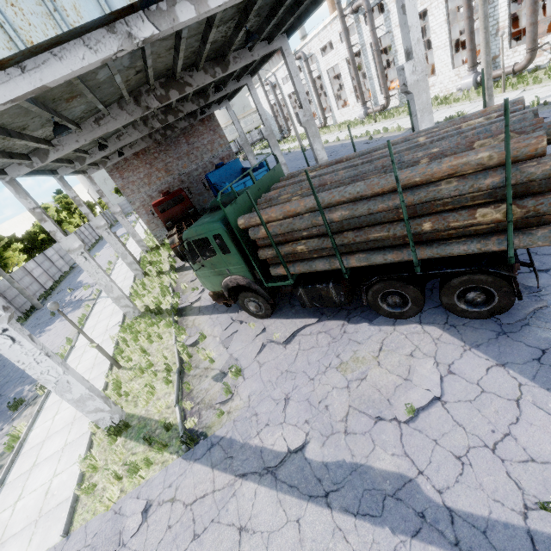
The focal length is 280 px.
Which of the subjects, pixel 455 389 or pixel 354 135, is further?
pixel 354 135

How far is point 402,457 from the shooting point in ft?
14.9

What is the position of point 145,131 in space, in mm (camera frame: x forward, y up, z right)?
(16812, 8800, -7960)

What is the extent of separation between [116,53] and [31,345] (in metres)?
6.89

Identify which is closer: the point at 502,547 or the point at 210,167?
the point at 502,547

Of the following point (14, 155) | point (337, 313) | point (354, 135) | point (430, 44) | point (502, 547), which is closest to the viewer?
point (502, 547)

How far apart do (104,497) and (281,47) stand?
17298 mm

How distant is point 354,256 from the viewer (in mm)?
6051

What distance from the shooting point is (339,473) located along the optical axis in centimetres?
475

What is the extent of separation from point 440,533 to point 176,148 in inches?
1090

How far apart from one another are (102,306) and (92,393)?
12560mm

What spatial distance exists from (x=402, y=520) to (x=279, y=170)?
28.0 ft

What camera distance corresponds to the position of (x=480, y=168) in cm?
408

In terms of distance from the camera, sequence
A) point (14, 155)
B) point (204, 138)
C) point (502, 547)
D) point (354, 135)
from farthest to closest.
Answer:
point (354, 135)
point (204, 138)
point (14, 155)
point (502, 547)

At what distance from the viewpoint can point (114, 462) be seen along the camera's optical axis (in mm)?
7082

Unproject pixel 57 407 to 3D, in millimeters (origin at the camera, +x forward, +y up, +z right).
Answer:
(10484, -5029, -8306)

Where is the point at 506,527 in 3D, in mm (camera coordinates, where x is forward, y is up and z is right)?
(3484, -3185, 2924)

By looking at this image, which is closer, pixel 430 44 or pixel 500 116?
pixel 500 116

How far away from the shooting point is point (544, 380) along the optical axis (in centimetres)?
456

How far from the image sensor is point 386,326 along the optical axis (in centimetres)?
686

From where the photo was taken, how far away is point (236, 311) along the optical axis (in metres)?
10.5

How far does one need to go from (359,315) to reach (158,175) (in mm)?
23548

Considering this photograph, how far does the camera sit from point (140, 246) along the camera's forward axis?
2533 centimetres
